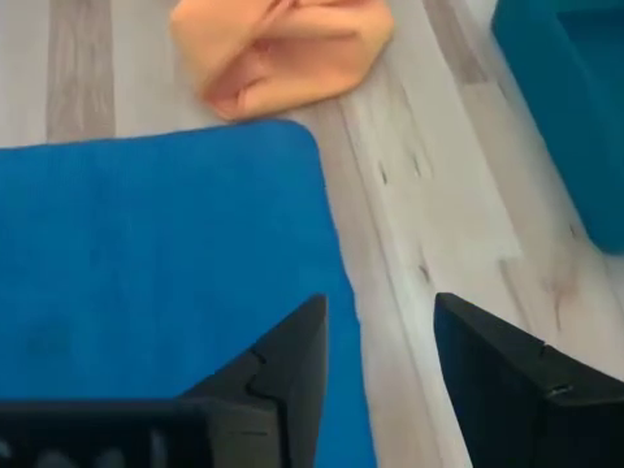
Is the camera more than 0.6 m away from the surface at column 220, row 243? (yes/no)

no

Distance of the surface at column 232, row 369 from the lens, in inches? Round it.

3

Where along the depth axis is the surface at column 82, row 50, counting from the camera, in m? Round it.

0.33

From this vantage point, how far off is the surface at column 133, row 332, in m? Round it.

0.25

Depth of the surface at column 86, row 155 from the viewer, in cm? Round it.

29

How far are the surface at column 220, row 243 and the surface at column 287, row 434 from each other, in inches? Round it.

9

